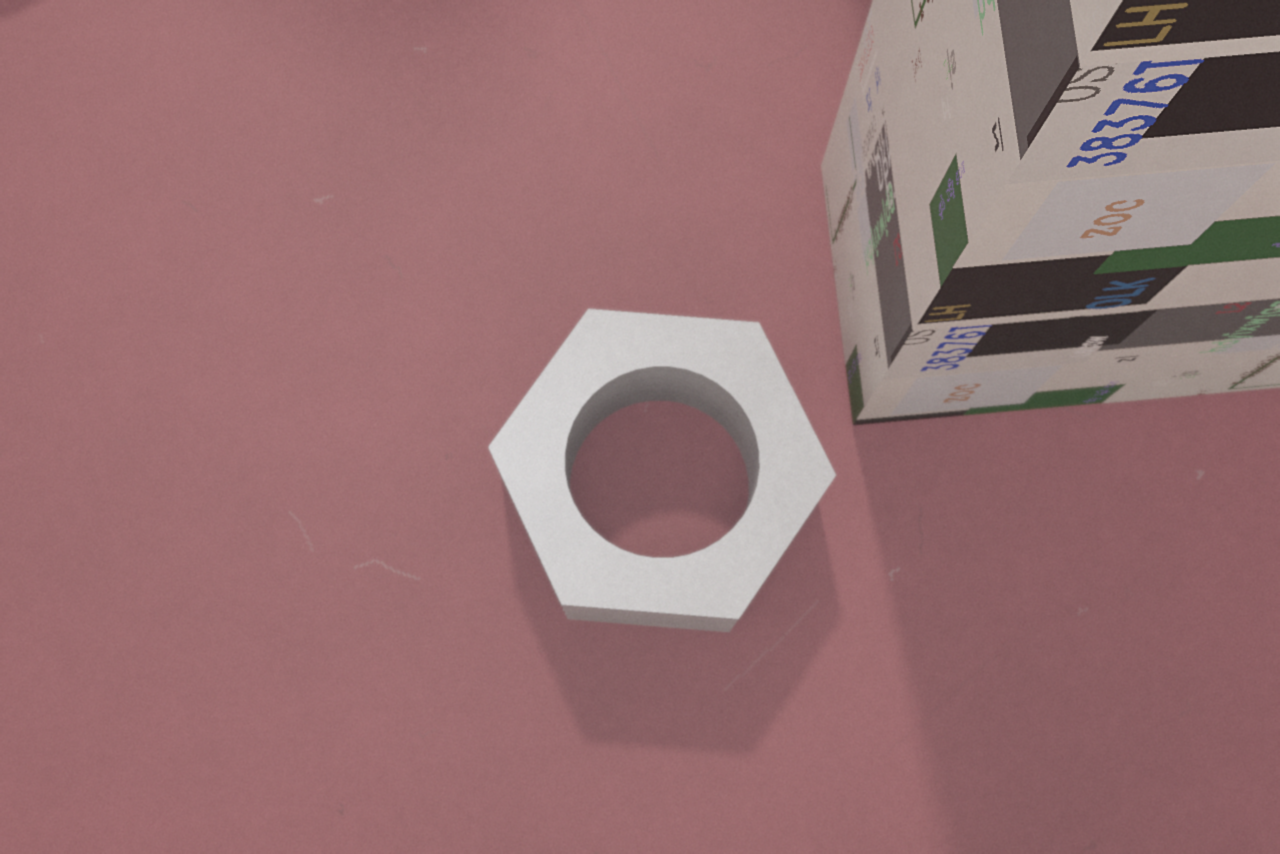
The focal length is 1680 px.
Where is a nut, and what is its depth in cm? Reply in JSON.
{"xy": [699, 379], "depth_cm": 22.0}
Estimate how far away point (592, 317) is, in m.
0.218
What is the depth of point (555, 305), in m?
0.240
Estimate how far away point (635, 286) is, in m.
0.240
